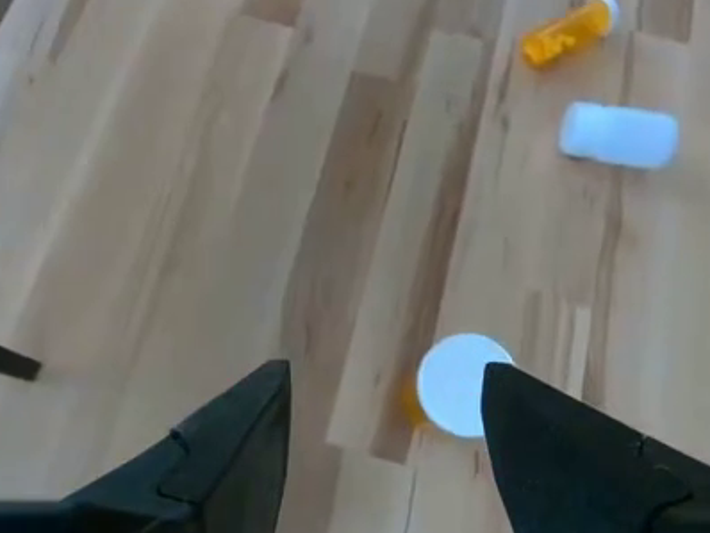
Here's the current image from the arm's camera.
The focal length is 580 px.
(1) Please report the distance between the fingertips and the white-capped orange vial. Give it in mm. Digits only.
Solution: 150
